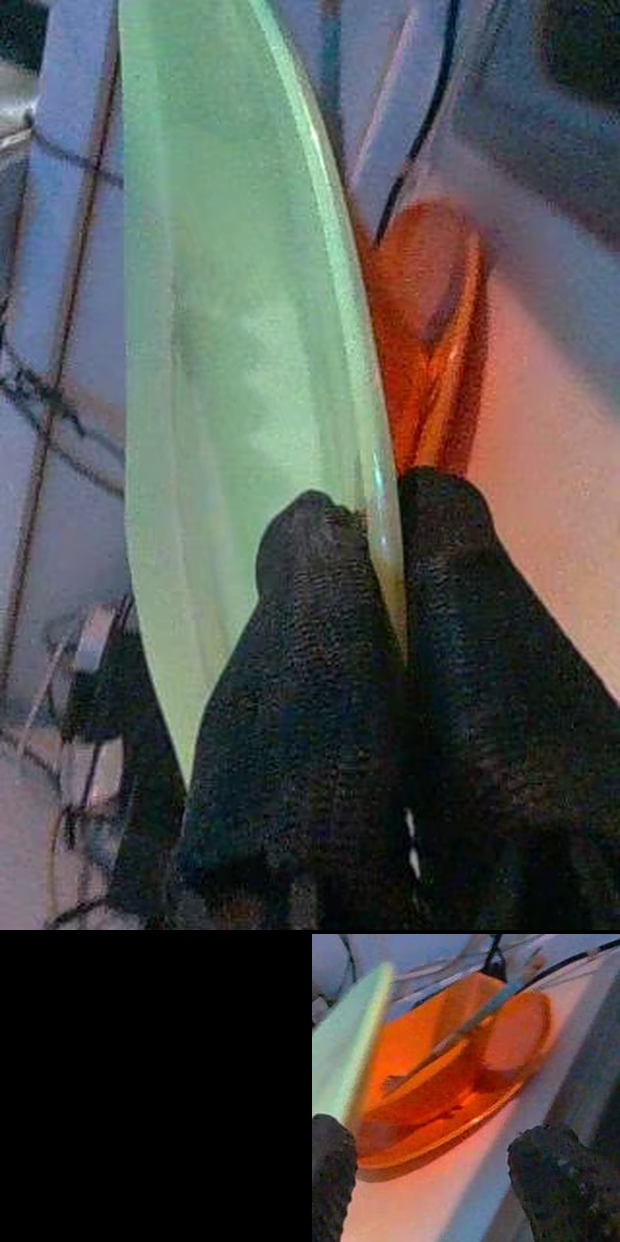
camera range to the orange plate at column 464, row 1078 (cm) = 33.2
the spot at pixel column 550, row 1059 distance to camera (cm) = 34.3
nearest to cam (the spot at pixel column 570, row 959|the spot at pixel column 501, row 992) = spot at pixel column 501, row 992
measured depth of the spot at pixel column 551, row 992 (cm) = 43.0
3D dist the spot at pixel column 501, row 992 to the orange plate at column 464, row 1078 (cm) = 8.2
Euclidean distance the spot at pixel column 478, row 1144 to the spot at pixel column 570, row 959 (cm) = 23.0
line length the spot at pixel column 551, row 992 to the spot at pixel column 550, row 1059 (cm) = 11.0
